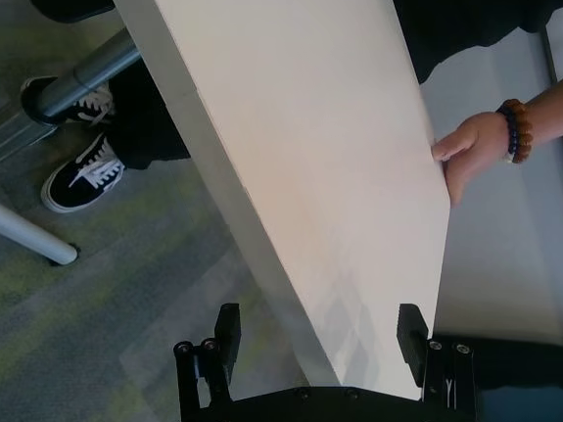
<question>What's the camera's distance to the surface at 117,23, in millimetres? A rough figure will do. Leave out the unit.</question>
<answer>1088</answer>
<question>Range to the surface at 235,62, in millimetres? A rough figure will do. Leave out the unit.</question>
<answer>149</answer>
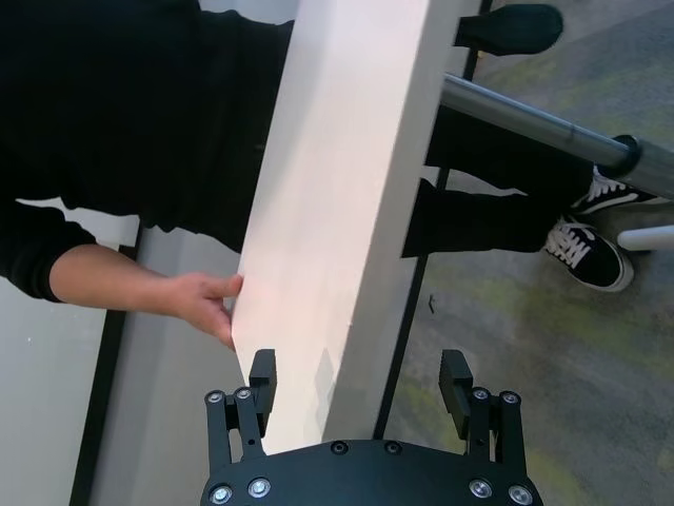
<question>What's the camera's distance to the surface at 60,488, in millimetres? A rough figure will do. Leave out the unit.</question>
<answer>1278</answer>
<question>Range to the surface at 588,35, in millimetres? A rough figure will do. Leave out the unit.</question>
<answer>1054</answer>
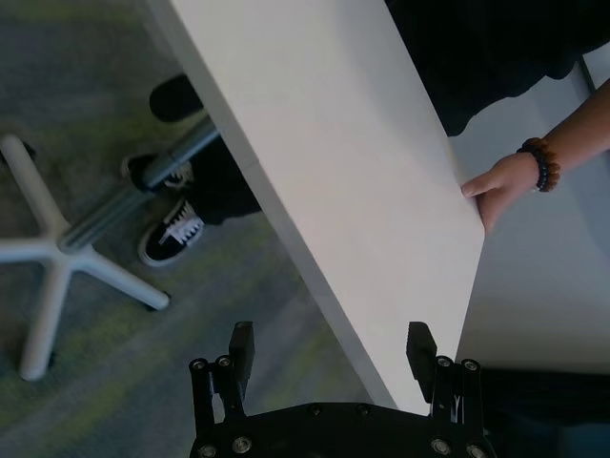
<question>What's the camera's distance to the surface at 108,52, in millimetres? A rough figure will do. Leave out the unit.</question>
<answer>1063</answer>
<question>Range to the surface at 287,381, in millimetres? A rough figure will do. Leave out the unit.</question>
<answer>1192</answer>
